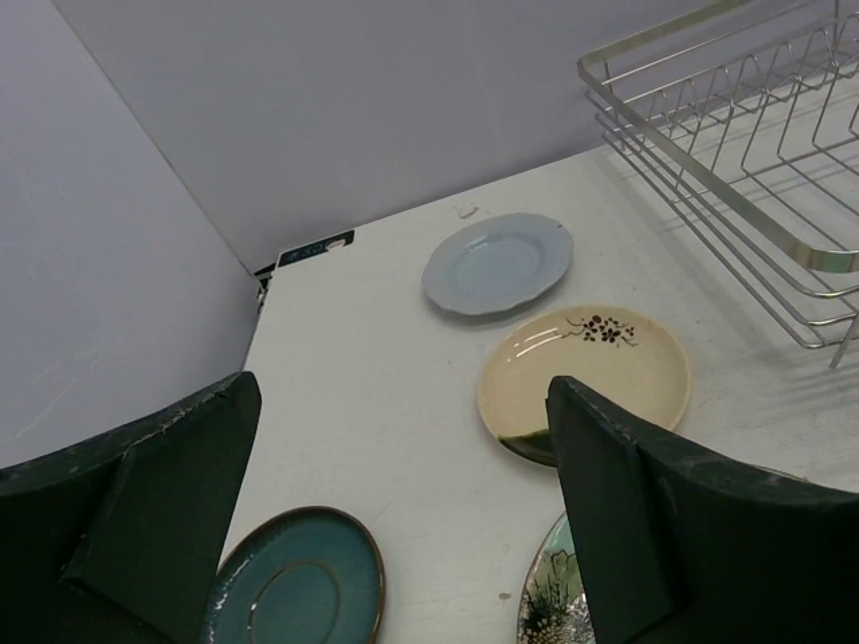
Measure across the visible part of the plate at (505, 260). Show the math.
Actual size: about 14.8 cm
Edges: (425, 293), (569, 235)
Size in pixels = sqrt((569 - 425)^2 + (293 - 235)^2) = 155 px
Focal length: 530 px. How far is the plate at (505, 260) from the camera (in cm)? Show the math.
Distance = focal length * actual size / size in pixels = 530 * 14.8 / 155 = 50.6 cm
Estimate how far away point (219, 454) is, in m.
0.124
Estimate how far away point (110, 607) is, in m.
0.081
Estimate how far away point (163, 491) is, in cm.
9.7
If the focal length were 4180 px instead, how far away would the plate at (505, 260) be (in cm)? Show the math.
Distance = focal length * actual size / size in pixels = 4180 * 14.8 / 155 = 399.1 cm
